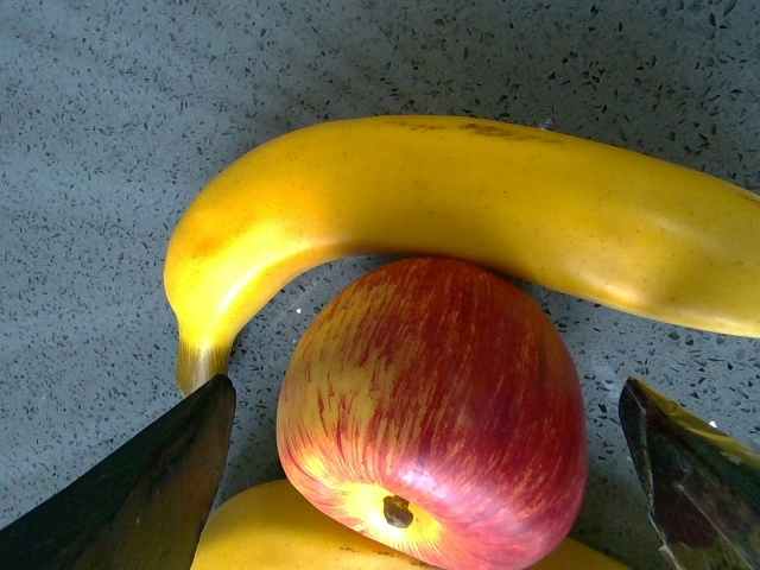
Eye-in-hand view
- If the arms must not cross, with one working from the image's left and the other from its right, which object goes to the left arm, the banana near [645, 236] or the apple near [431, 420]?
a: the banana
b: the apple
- b
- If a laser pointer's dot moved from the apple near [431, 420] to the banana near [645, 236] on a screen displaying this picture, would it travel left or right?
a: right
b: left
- a
